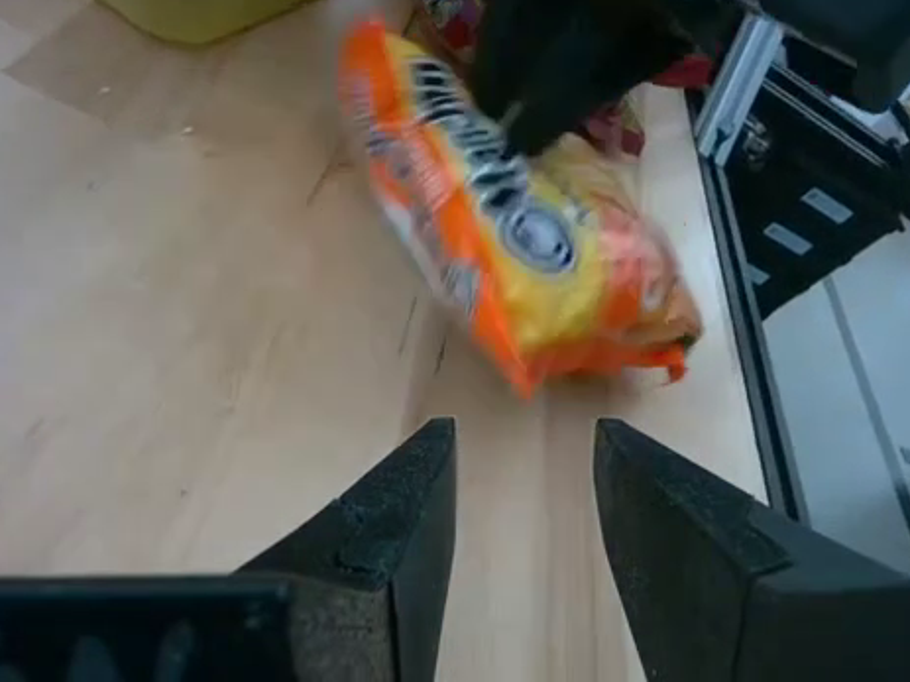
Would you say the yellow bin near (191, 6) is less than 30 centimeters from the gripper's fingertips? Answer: Yes.
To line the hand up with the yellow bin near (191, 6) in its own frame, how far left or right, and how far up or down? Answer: 10.2 centimeters left, 8.6 centimeters up.
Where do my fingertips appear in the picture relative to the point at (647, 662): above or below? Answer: Above.
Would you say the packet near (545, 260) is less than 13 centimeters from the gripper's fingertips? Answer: Yes.
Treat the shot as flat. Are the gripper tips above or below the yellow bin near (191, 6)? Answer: Below.
